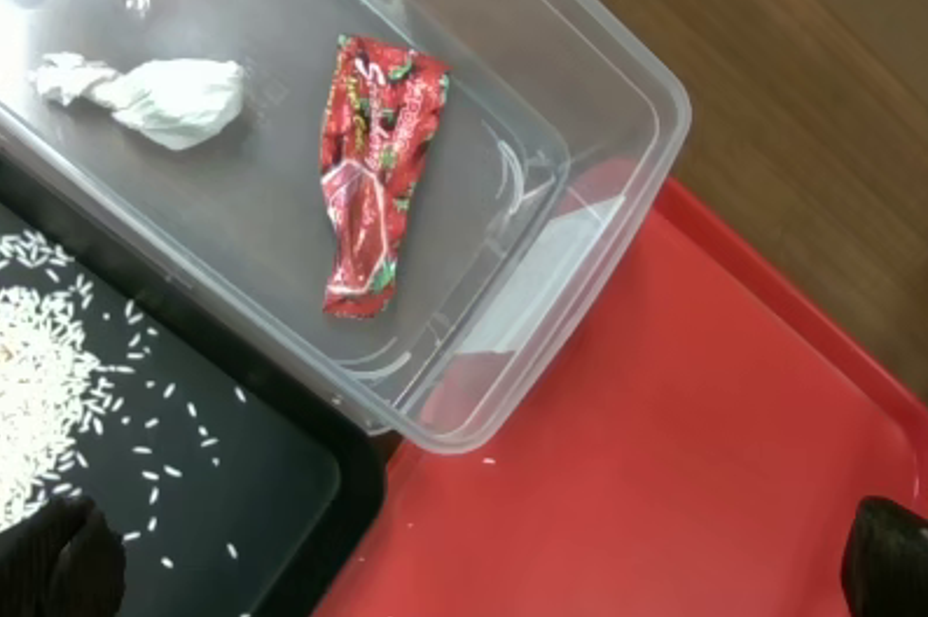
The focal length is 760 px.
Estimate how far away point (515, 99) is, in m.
0.391
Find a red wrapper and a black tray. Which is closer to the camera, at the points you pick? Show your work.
Red wrapper: pixel (391, 82), depth ≈ 36.4 cm
Black tray: pixel (286, 501), depth ≈ 31.9 cm
Depths: 31.9 < 36.4
Closer to the camera: black tray
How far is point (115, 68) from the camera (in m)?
0.329
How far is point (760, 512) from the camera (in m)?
0.408
